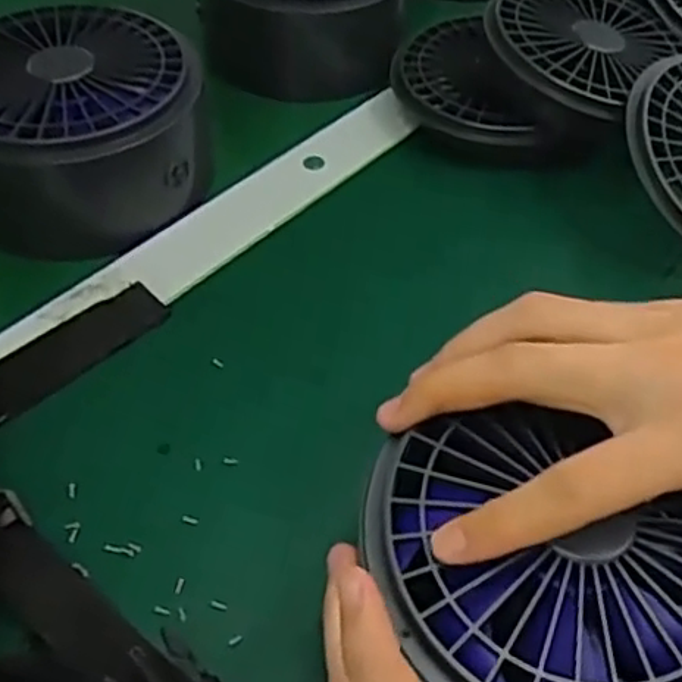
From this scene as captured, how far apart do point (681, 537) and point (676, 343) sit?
6.0 centimetres

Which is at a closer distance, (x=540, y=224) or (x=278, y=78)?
(x=540, y=224)

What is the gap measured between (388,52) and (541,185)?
0.477ft

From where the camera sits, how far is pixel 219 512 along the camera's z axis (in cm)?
35.0

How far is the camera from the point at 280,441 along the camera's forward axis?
376 mm

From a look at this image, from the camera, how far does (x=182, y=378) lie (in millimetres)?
389

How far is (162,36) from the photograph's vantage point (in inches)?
17.26

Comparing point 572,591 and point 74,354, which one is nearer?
point 572,591

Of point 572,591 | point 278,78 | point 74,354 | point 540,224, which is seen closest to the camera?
point 572,591

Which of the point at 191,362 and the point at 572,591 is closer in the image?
the point at 572,591

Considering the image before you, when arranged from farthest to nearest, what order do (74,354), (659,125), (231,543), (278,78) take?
(278,78)
(659,125)
(74,354)
(231,543)

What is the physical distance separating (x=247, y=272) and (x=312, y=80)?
0.567ft

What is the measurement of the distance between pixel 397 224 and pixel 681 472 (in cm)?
26.5

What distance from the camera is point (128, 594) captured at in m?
0.326

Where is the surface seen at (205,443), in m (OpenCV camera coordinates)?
(-0.057, 0.043, 0.369)

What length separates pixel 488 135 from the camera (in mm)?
467

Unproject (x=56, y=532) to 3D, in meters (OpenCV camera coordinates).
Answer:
(-0.108, 0.073, 0.339)

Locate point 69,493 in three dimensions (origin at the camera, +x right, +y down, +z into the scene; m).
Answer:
(-0.107, 0.060, 0.350)

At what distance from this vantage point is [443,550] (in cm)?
26.2

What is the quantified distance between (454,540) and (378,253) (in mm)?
231

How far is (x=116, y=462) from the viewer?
359 millimetres

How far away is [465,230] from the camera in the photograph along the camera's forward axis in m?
0.483

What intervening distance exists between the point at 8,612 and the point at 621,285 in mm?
326
